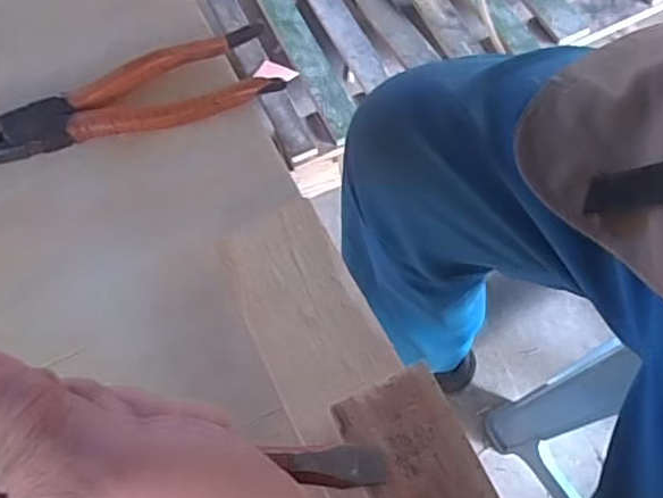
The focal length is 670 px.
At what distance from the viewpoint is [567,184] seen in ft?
1.512

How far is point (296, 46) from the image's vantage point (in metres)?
1.055

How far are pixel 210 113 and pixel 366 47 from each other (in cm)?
70.6

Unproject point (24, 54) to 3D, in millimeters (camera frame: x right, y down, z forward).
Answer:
(-198, -125, 430)

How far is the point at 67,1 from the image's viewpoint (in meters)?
0.447

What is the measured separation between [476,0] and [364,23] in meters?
0.184

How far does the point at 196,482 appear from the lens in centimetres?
16.6

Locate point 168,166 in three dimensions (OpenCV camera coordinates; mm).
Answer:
(-95, -48, 391)

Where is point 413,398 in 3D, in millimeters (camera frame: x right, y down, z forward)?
(36, 65, 293)

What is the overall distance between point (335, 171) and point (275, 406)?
0.741m

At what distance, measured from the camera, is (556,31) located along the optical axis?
1.032 m

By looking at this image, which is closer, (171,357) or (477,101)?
(171,357)

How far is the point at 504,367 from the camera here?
0.952 meters

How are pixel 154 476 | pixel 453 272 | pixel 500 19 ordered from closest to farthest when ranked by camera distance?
1. pixel 154 476
2. pixel 453 272
3. pixel 500 19

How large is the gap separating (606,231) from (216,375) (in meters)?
0.273

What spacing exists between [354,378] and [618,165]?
24.7 centimetres

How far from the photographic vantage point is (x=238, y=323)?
13.38 inches

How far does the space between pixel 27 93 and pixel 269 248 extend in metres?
0.198

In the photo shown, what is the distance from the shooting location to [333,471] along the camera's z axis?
10.13 inches

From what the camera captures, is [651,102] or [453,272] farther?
[453,272]

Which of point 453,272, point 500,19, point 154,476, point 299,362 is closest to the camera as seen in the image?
point 154,476

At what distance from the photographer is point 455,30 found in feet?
3.408

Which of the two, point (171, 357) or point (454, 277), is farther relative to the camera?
point (454, 277)
